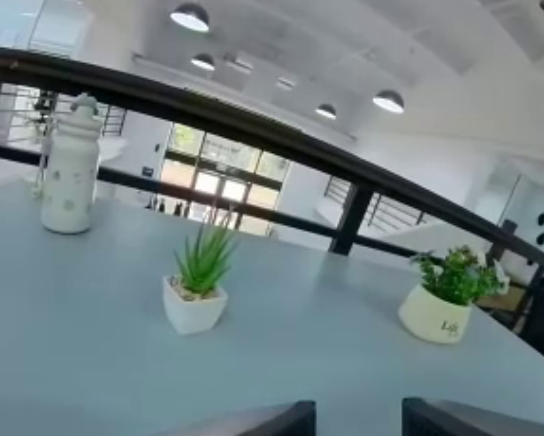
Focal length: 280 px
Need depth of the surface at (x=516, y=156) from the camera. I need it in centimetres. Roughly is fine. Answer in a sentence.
Along the camera's viewing axis, the surface at (x=516, y=156) is 305 centimetres out.
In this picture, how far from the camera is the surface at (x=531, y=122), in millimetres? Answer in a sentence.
The surface at (x=531, y=122) has a depth from the camera of 2840 millimetres.
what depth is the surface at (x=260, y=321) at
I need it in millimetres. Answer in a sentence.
The range from the camera to the surface at (x=260, y=321) is 350 millimetres.
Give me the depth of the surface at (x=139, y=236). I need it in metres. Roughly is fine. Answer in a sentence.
The camera sees the surface at (x=139, y=236) at a depth of 0.49 metres.
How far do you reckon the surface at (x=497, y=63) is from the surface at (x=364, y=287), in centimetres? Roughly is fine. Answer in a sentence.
The surface at (x=364, y=287) lies at a distance from the surface at (x=497, y=63) of about 504 centimetres.
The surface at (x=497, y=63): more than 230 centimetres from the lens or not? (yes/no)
Yes
